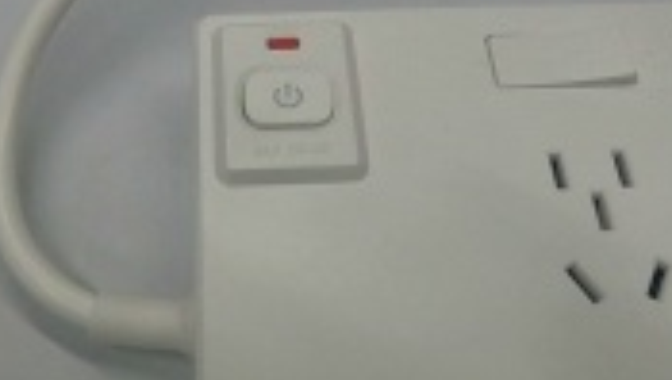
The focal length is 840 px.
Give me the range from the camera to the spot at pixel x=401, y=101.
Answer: 17 cm
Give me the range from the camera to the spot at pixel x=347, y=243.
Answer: 16 cm
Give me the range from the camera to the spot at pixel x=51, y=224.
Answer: 18 cm
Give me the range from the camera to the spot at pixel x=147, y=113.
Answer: 19 cm
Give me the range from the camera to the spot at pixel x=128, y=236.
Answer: 18 cm
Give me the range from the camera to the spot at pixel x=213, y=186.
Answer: 16 cm
